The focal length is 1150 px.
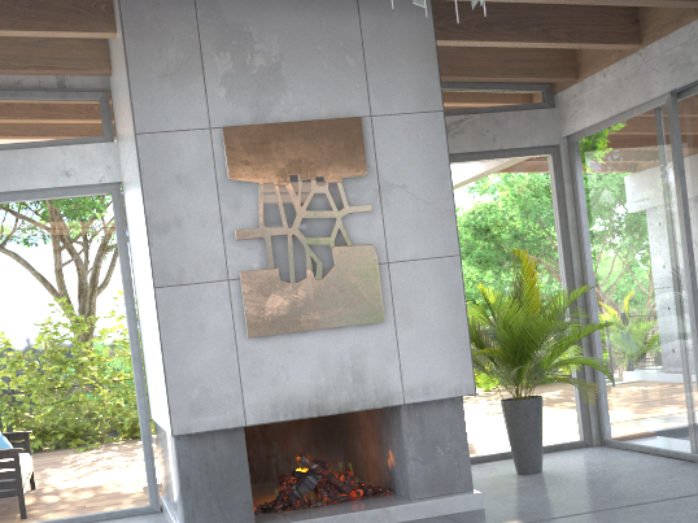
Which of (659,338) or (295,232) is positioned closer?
(295,232)

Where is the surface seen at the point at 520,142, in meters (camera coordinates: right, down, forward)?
(1.50, -1.03, 10.14)

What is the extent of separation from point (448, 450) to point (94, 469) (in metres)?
3.09

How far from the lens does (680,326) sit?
8.62 metres

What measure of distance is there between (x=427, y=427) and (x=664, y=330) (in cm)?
229

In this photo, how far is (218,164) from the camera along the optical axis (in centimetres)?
741

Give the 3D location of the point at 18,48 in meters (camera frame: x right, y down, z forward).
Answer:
(-2.45, -1.57, 8.71)

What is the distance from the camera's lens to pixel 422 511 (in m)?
7.54

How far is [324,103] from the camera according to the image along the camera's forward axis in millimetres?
7594

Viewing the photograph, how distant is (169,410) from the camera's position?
23.7ft

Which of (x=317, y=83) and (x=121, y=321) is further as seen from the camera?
(x=121, y=321)

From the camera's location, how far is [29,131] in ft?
30.3

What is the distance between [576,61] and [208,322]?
4.24 m

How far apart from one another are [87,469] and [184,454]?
2127 mm

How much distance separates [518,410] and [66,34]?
4.28 metres

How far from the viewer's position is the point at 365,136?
764cm

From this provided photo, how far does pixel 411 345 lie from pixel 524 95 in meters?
3.50

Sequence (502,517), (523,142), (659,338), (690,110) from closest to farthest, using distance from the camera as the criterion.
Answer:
(502,517) < (690,110) < (659,338) < (523,142)

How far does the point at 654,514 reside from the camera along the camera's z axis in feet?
22.2

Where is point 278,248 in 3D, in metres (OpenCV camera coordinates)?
(-0.45, -0.08, 7.42)

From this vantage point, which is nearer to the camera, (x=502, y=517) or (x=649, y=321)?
(x=502, y=517)

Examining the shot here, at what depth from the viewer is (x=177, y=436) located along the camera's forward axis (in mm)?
7340

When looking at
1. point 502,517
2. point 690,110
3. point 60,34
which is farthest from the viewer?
point 690,110
